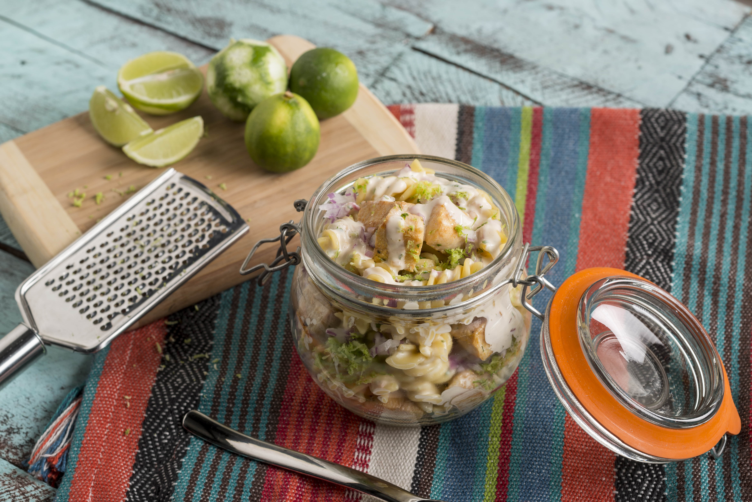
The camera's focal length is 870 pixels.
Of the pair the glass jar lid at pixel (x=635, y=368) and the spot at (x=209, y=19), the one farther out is the spot at (x=209, y=19).
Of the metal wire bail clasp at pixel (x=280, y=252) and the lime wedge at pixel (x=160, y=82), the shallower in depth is the metal wire bail clasp.
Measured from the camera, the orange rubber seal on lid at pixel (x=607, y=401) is 35.2 centimetres away.
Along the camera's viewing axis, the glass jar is 35.0 centimetres out.
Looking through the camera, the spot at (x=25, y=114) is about 57.5 centimetres away.
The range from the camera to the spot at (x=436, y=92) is 58.9 centimetres.
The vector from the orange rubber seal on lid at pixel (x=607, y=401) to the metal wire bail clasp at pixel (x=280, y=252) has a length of 15.9 centimetres.
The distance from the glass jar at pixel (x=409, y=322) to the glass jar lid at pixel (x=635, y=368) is 10.8 centimetres.
